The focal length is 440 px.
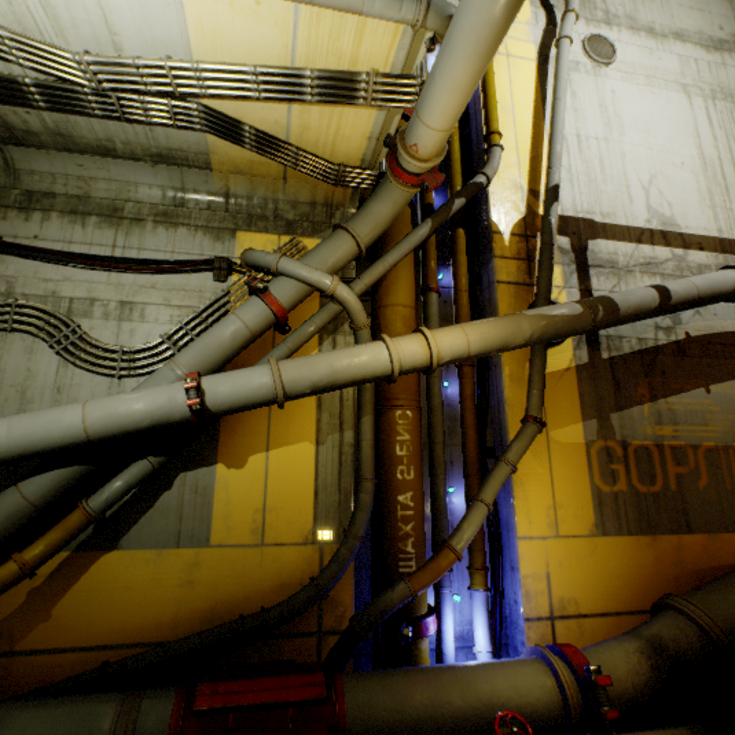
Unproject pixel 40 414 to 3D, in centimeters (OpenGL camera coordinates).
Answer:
(-341, -47, -450)

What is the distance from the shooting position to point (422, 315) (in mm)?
7519

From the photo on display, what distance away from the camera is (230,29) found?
4.19m

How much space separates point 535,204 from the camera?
26.3 feet

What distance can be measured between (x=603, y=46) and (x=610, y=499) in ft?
30.6

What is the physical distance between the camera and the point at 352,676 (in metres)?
4.87

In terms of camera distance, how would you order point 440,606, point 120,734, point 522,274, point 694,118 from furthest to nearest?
point 694,118
point 522,274
point 440,606
point 120,734

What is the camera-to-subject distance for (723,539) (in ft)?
24.2

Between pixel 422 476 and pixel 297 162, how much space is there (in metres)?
4.76

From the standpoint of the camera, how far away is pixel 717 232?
8.86m

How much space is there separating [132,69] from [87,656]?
21.5ft

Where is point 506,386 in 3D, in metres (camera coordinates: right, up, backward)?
(2.20, -0.28, -7.08)

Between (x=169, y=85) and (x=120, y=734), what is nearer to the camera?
(x=120, y=734)

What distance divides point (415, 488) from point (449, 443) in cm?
126

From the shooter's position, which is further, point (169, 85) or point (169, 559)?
point (169, 559)

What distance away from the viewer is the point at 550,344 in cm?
739

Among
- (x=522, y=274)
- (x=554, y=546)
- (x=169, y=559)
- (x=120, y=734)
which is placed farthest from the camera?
(x=522, y=274)

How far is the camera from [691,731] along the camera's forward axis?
4878mm

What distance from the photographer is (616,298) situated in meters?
6.44

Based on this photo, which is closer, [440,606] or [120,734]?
[120,734]

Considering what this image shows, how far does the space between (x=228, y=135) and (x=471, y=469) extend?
5.73 metres

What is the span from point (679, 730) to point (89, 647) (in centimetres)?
651

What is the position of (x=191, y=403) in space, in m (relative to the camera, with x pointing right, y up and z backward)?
(-1.86, -0.36, -4.61)
